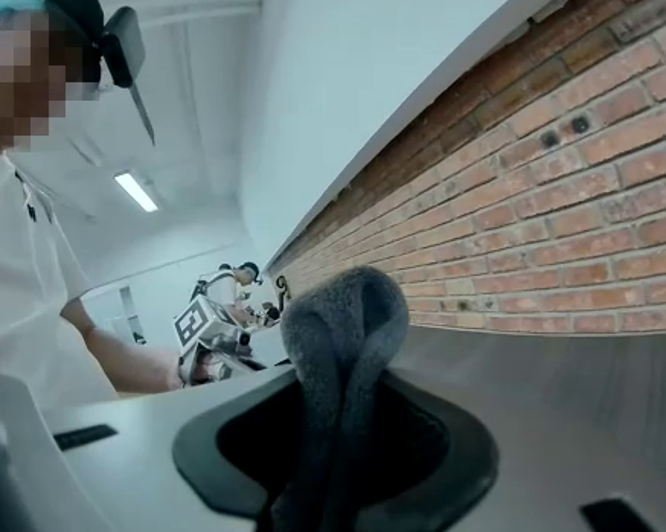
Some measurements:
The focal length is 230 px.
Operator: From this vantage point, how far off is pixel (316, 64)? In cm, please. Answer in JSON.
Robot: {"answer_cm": 73.0}
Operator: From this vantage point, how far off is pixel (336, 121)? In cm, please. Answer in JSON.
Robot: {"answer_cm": 75.1}
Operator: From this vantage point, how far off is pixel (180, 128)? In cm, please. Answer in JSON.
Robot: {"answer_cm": 215.8}
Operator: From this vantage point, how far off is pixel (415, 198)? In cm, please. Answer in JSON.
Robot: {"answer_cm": 73.4}
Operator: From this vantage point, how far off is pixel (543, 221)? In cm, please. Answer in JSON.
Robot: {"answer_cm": 39.8}
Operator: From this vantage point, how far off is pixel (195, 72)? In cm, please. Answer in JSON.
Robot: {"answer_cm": 153.4}
